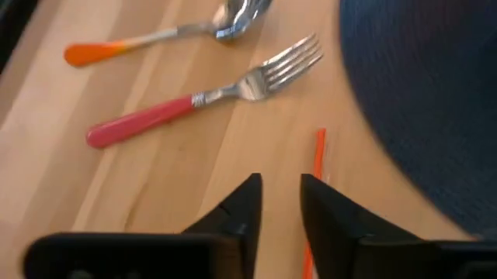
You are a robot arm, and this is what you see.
My fingers need to get to the spoon at column 228, row 15. Left or right, up or down, forward or back, by how much each?
A) left 29 millimetres, then down 83 millimetres, then forward 131 millimetres
B) left 29 millimetres, then up 83 millimetres, then forward 131 millimetres
C) right 29 millimetres, then up 83 millimetres, then forward 131 millimetres
D) right 29 millimetres, then down 83 millimetres, then forward 131 millimetres
Answer: B)
Say how far the tool tip is from the thin orange-red straw at column 321, row 132.
A) 173 millimetres
B) 87 millimetres
Answer: B)
